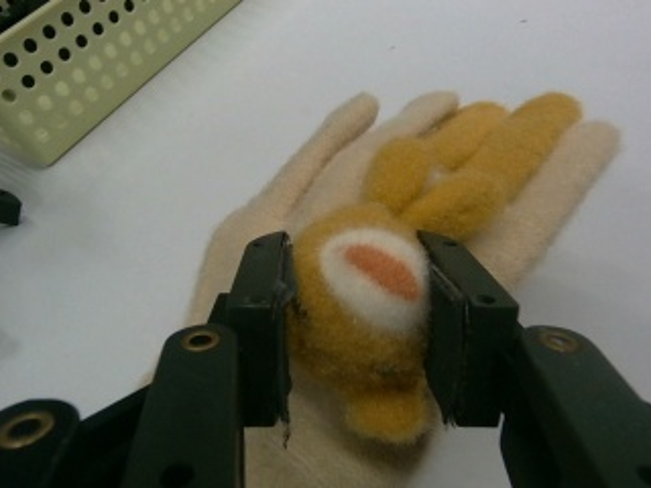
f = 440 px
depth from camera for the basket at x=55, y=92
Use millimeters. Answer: 288
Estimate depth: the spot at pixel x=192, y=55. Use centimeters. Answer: 35.1
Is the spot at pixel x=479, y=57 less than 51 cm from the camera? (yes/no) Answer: yes
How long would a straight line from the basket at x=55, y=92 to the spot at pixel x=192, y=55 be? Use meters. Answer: 0.109
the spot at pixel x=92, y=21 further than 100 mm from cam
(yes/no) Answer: yes
